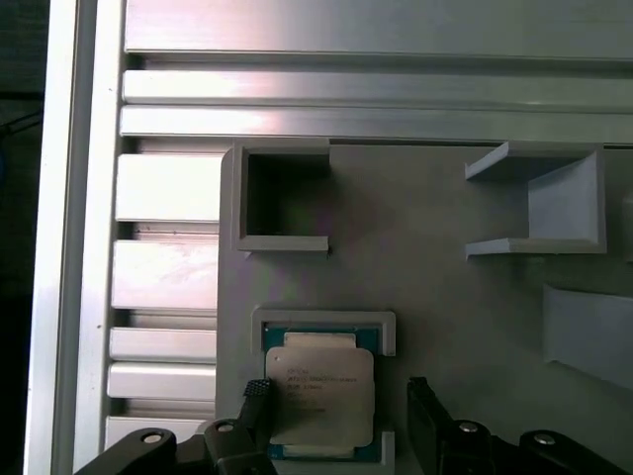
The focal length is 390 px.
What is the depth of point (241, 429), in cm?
10.9
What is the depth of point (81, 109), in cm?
18.4
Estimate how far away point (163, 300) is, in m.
0.178
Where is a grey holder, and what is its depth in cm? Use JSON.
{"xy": [564, 173], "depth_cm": 14.6}
